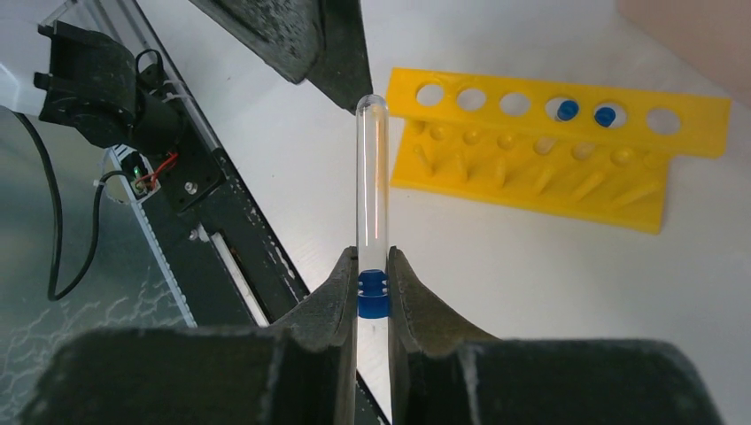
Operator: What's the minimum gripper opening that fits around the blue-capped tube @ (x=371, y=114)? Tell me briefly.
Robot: Just about 1.1 cm.
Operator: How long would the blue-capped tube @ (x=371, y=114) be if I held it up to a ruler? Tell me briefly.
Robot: Maybe 8.1 cm.
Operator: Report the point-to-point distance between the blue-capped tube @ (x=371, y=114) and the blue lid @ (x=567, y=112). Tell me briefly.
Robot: ~18.4 cm
